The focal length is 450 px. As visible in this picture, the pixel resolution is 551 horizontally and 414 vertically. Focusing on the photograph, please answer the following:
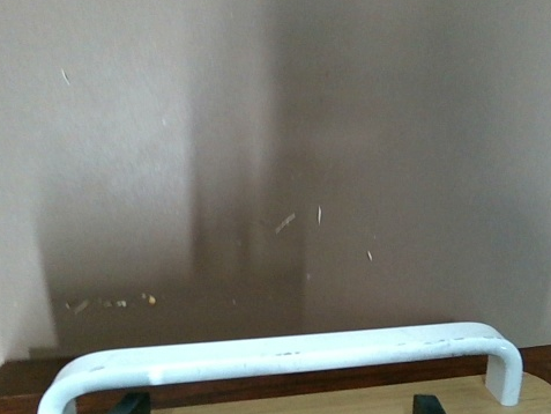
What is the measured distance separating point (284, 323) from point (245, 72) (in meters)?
0.168

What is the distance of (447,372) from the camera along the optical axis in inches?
8.21

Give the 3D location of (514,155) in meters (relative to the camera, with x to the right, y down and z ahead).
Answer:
(0.166, -0.036, 0.301)

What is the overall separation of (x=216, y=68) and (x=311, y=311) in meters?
0.171

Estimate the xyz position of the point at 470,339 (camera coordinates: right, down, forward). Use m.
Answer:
(0.076, 0.051, 0.166)

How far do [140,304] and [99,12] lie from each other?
0.575 feet

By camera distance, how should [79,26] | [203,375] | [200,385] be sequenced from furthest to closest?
1. [79,26]
2. [200,385]
3. [203,375]

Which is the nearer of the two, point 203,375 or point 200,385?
point 203,375

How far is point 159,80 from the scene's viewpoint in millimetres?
268

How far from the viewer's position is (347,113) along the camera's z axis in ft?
0.928

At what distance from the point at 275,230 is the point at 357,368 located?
0.371 feet

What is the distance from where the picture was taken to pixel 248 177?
28.6cm

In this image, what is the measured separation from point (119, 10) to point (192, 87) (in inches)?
2.11

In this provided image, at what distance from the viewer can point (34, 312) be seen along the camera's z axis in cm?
29.3

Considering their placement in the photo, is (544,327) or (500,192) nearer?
(500,192)

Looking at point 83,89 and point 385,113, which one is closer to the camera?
point 83,89

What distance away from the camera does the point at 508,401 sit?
177 millimetres

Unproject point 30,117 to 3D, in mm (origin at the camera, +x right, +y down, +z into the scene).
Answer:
(-137, -50, 266)

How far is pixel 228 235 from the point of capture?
0.294m

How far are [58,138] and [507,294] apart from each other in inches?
12.87

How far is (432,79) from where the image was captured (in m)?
0.283

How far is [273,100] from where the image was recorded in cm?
27.6

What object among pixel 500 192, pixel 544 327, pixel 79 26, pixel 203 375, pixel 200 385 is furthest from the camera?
pixel 544 327
